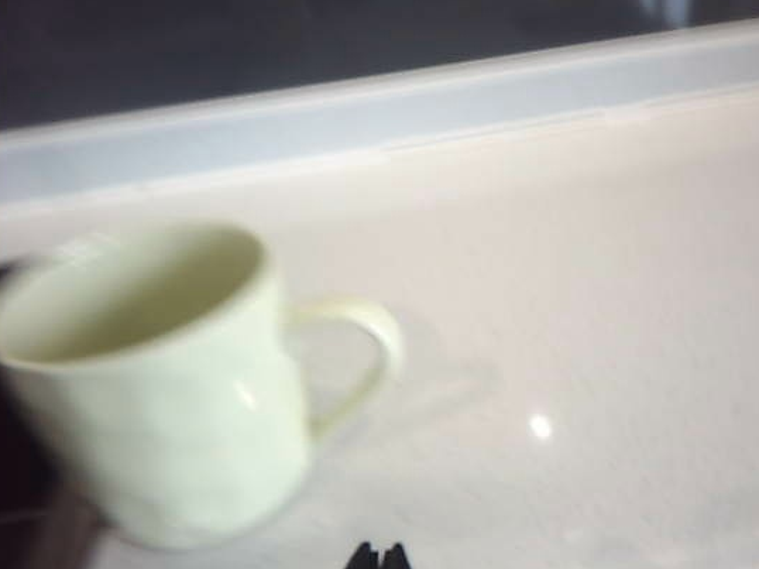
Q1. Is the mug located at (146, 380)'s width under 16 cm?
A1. Yes

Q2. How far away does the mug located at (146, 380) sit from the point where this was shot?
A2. I'd say 7.4 in.

